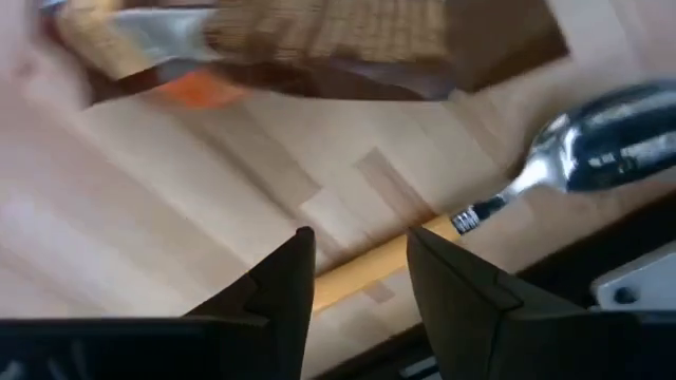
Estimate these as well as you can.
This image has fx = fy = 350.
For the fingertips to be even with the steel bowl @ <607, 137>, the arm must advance 0.019 m.
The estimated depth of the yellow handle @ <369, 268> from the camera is 0.159 m.
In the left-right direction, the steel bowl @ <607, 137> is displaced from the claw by 0.081 m to the right.
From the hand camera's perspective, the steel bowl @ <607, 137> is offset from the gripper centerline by 0.031 m up.
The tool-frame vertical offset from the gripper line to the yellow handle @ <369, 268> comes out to 0.034 m down.
